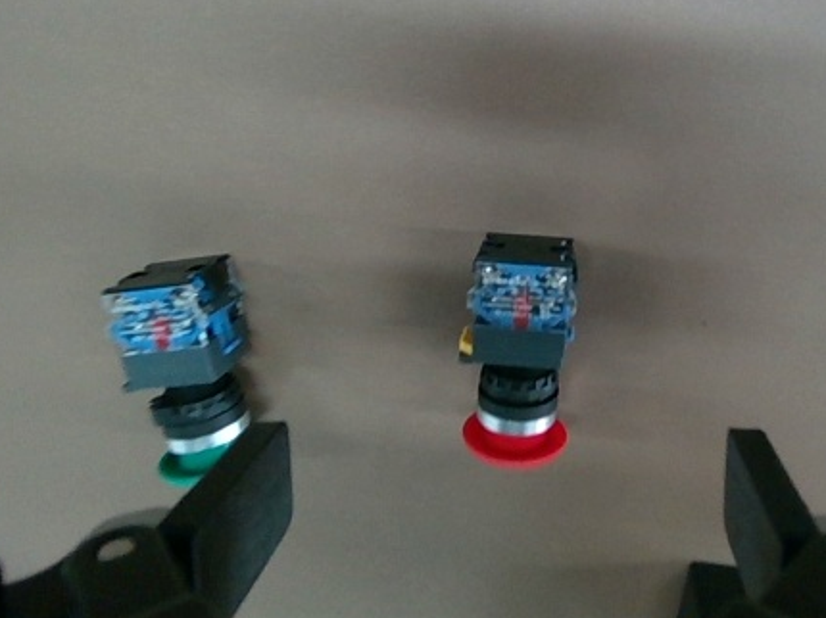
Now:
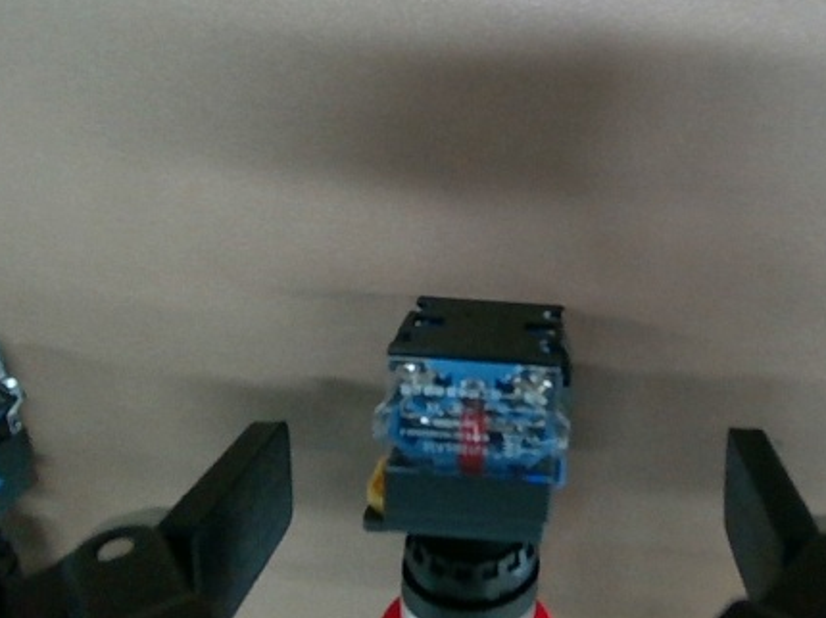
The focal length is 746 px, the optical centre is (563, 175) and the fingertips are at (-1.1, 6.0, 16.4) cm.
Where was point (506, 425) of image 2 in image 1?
[541, 301]
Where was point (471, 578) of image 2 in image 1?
[520, 390]
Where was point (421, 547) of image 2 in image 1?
[491, 373]
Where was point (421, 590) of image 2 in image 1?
[490, 397]
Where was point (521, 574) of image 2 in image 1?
[548, 390]
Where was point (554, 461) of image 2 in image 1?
[568, 322]
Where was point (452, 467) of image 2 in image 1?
[510, 325]
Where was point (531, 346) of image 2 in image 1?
[555, 258]
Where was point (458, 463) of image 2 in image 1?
[514, 322]
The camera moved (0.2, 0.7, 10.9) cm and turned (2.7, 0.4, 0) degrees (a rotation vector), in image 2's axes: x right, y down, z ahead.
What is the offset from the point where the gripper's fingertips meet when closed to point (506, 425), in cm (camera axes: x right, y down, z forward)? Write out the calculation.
Same point in image 1: (541, 301)
Lens distortion: small
Without the rotation = (541, 301) rotated by (-2.7, -0.4, 0) degrees = (536, 338)
Shift in y = 338 - 425 = -87 px
Pixels from centre = 338 - 175 = 163 px
Depth = (focal length · move down - pixels from centre · move ahead) / shift = (746 · 0.7 - 163 · 10.9) / (-87) = (522.2 - 1776.7) / (-87) = -1254.5 / (-87) = 14.4 cm
Right of the camera = (x - centre x) · depth / focal length = (506 - 563) · 14.4 / 746 = -1.1 cm
Down from the camera = (y - centre y) · depth / focal length = (425 - 175) · 14.4 / 746 = 4.8 cm
Offset = (right, down, depth) - fingertips = (-1.1, 4.8, 14.4) - (-1.1, 6.0, 16.4) = (0.0, -1.2, -2.0) cm
Between the fingers? maybe
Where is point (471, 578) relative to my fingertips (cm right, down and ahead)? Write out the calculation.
Same point in image 1: (520, 390)
Lens distortion: small
Without the rotation = (520, 390) rotated by (-2.7, -0.4, 0) degrees = (514, 429)
Shift in y = 429 - 578 = -149 px
Pixels from centre = 429 - 175 = 254 px
Depth = (focal length · move down - pixels from centre · move ahead) / shift = (746 · 0.7 - 254 · 10.9) / (-149) = (522.2 - 2768.6) / (-149) = -2246.4 / (-149) = 15.1 cm
Right of the camera = (x - centre x) · depth / focal length = (471 - 563) · 15.1 / 746 = -1.9 cm
Down from the camera = (y - centre y) · depth / focal length = (578 - 175) · 15.1 / 746 = 8.2 cm
Offset = (right, down, depth) - fingertips = (-1.9, 8.2, 15.1) - (-1.1, 6.0, 16.4) = (-0.8, 2.2, -1.3) cm
Between the fingers? no
